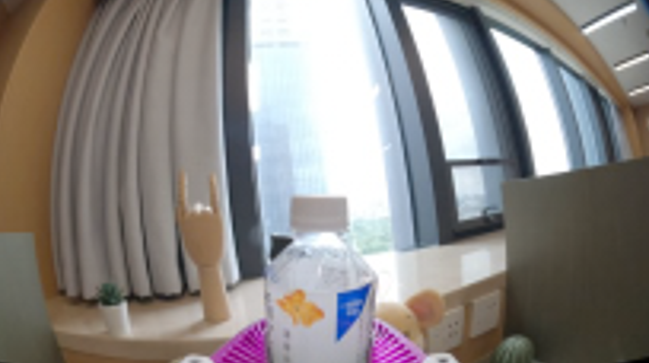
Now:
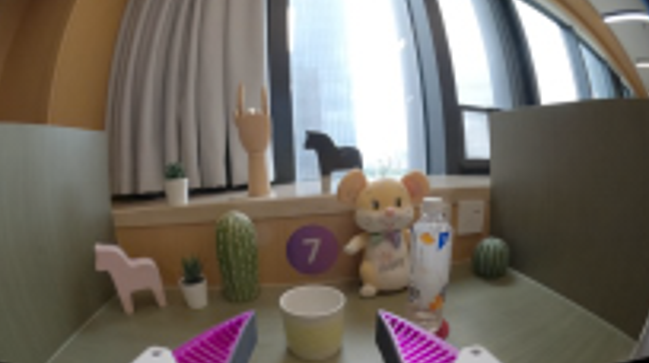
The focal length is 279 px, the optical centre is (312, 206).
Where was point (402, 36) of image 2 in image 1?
[376, 82]
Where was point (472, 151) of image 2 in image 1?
[465, 211]
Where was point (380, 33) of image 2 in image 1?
[352, 85]
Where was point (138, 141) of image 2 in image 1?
[78, 235]
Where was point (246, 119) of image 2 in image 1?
[191, 221]
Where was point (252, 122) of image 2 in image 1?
[200, 225]
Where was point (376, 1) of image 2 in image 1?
[347, 48]
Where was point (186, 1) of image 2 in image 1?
[129, 57]
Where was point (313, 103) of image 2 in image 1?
[281, 176]
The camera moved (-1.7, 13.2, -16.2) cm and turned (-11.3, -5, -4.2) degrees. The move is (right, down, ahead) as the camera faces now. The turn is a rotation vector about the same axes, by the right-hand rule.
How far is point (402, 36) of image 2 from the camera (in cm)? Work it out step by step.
Match in image 1: (376, 82)
Lens distortion: too large to triangulate
Depth by eye ≈ 119.1 cm
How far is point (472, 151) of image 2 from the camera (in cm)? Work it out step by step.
Match in image 1: (465, 211)
Lens distortion: too large to triangulate
Depth by eye ≈ 121.4 cm
